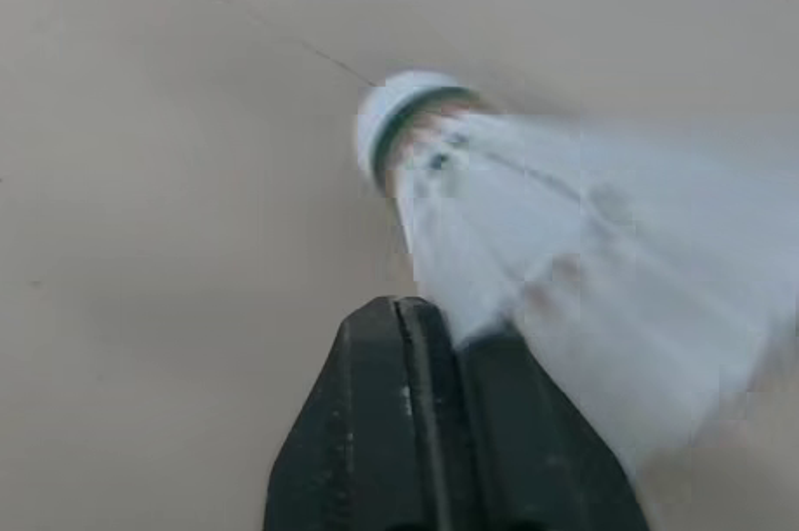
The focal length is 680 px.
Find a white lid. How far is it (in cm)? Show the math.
Location: (382, 104)
Edge pixels: (358, 157), (433, 72)
Apparent span = √((433 − 358)² + (157 − 72)²) = 113 px
Real span ≈ 2.0 cm
Depth = focal length × real span ÷ apparent span = 680 × 2.0 ÷ 113 = 12.0 cm
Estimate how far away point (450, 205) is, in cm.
9.9
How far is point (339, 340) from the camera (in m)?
0.075
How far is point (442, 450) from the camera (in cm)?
6.1
